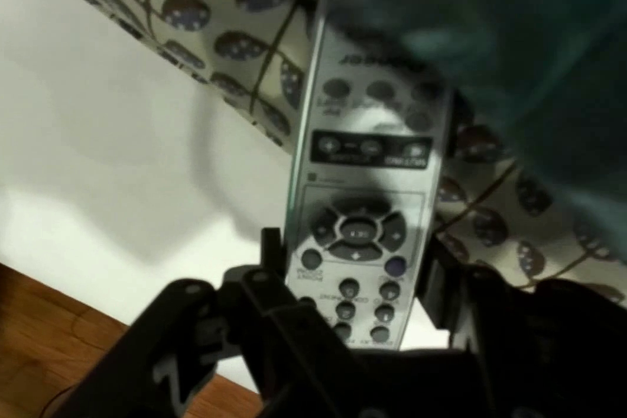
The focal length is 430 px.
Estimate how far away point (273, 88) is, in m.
0.158
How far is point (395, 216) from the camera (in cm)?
13.7
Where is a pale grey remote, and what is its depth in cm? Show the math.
Position in the image: (366, 171)
Opposite edges: (292, 163), (436, 187)
Span in the image = √((436 − 292)² + (187 − 163)²) = 146 px
Physical span ≈ 4.5 cm
Distance from the camera = focal length × physical span ÷ span in the image = 430 × 4.5 ÷ 146 = 13.3 cm
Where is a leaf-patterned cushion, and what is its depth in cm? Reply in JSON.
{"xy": [502, 225], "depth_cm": 14.7}
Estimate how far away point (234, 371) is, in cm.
36.2
